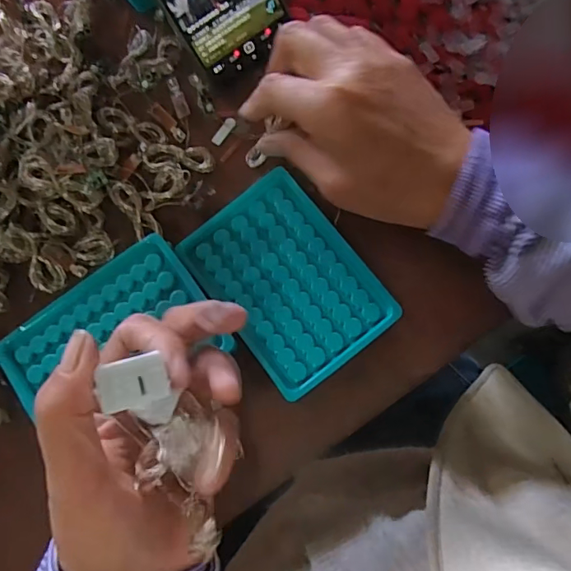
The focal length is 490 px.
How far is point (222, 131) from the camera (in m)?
0.365
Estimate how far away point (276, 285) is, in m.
0.328
